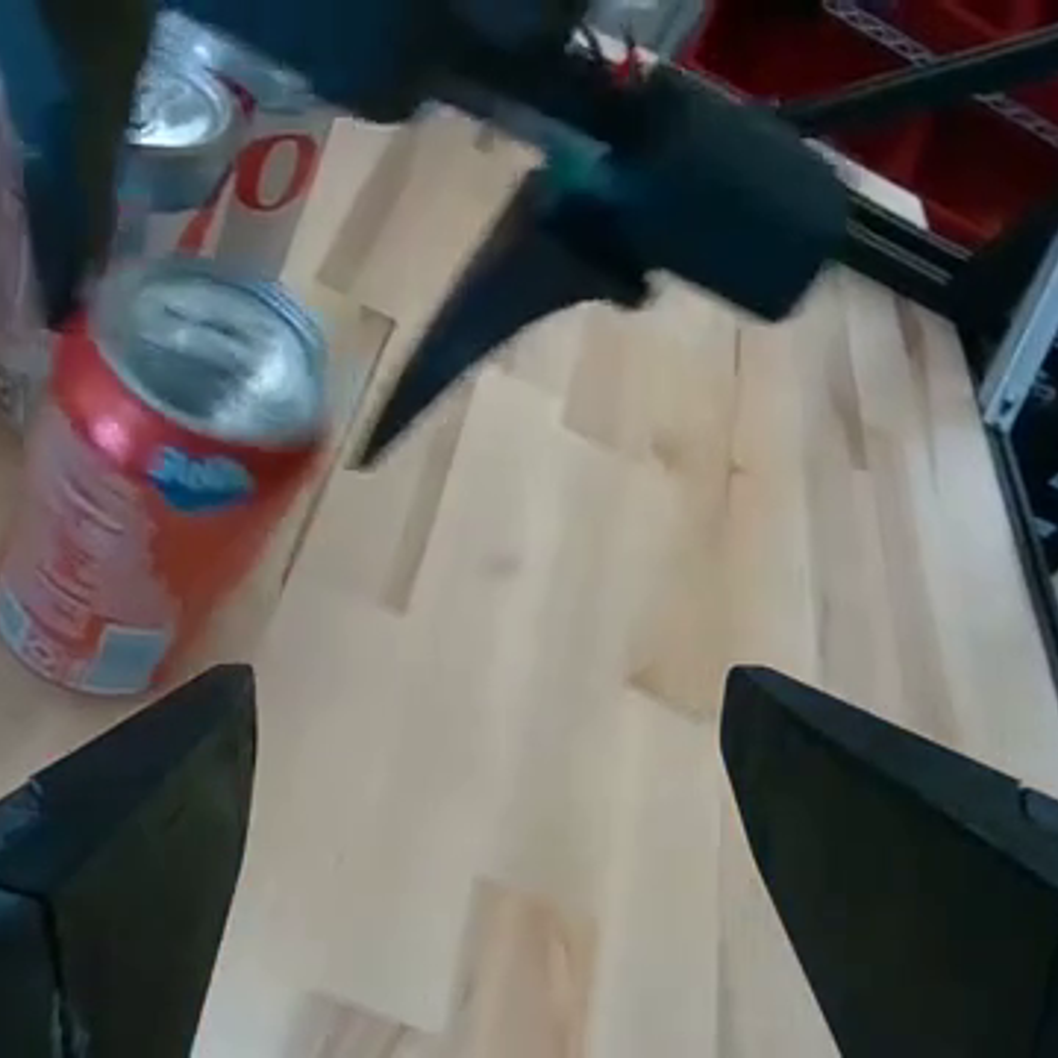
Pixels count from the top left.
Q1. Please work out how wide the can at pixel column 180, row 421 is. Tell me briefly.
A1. Best guess: 2.3 inches.

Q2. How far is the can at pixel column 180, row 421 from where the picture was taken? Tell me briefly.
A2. Somewhere near 7.7 inches.

